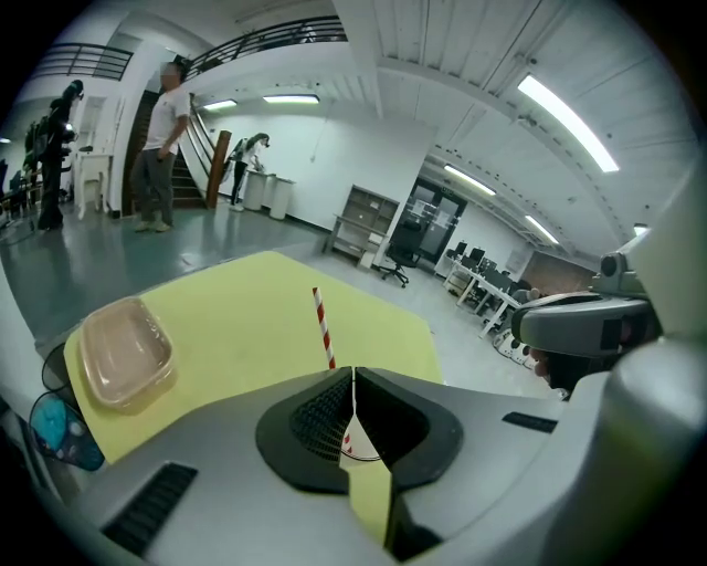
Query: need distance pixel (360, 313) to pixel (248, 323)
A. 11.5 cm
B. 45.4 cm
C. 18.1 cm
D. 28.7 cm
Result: D. 28.7 cm
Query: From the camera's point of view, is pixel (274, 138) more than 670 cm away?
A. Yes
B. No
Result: B. No
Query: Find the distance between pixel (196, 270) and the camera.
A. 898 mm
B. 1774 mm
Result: A. 898 mm
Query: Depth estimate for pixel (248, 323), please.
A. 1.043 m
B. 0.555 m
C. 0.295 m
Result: C. 0.295 m
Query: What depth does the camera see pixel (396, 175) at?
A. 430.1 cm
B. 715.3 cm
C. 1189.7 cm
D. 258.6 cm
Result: D. 258.6 cm
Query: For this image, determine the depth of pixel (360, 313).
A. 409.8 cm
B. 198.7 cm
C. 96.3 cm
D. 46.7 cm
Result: D. 46.7 cm
